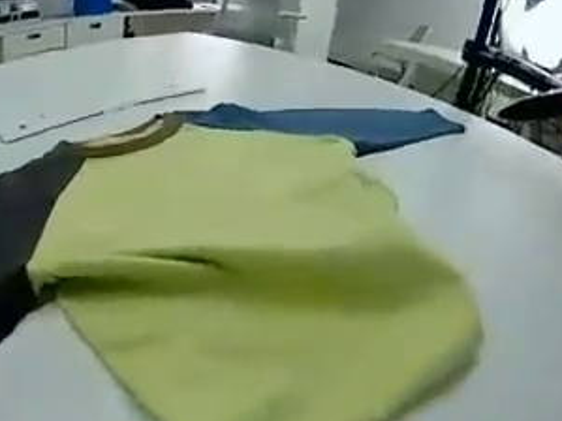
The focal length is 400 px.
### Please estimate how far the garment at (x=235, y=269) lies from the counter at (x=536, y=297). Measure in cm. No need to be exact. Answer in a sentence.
The straight-line distance between the garment at (x=235, y=269) and the counter at (x=536, y=297) is 22 cm.

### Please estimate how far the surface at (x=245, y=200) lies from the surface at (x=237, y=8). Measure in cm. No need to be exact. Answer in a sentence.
The straight-line distance between the surface at (x=245, y=200) and the surface at (x=237, y=8) is 296 cm.

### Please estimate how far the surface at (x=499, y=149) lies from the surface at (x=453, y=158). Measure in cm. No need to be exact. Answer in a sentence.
The straight-line distance between the surface at (x=499, y=149) and the surface at (x=453, y=158) is 16 cm.

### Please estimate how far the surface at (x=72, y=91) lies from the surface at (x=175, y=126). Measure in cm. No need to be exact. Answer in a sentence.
The straight-line distance between the surface at (x=72, y=91) and the surface at (x=175, y=126) is 26 cm.

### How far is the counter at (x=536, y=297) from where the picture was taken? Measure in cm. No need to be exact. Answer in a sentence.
The distance from the camera to the counter at (x=536, y=297) is 24 cm.

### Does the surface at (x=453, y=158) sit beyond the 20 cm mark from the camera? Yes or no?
Yes

